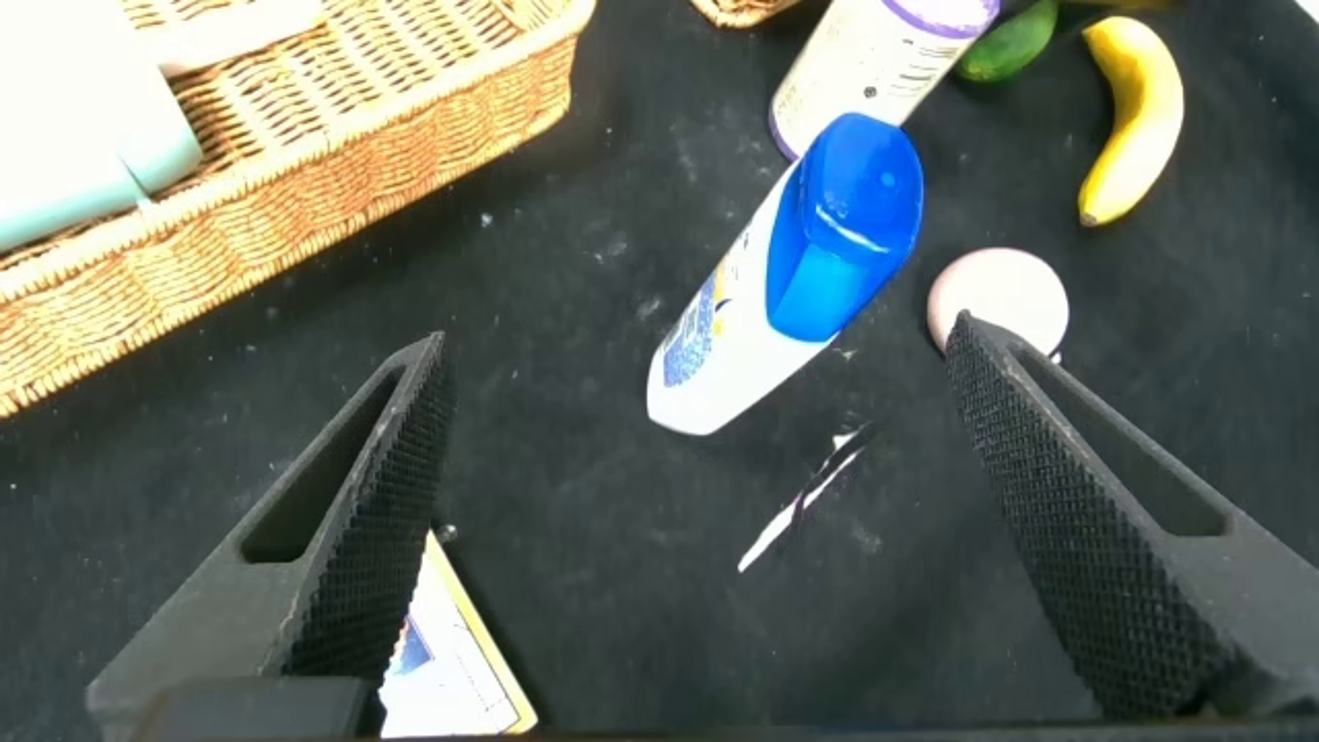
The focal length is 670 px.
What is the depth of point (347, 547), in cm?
7.7
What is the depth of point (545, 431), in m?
0.293
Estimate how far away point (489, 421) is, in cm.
28.8
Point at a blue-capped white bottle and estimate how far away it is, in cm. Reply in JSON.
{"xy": [821, 248], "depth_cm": 16.7}
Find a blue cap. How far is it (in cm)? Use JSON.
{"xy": [854, 192], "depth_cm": 16.6}
